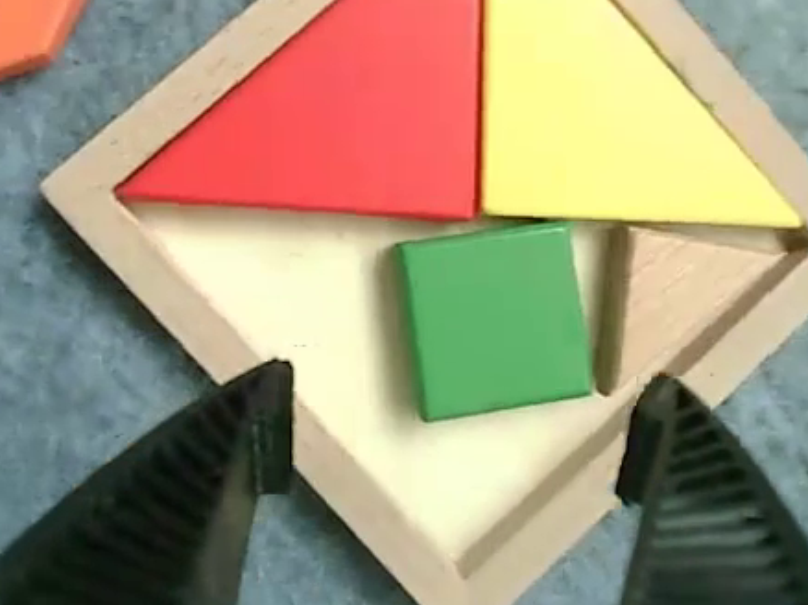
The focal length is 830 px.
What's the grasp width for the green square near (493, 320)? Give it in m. 0.035 m.
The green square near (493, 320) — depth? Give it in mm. 164 mm.
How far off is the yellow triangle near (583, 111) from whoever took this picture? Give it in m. 0.167 m.
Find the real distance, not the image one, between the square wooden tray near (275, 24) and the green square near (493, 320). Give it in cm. 7.1 cm.
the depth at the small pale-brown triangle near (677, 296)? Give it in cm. 17.1 cm.
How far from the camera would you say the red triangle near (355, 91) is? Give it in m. 0.161 m.
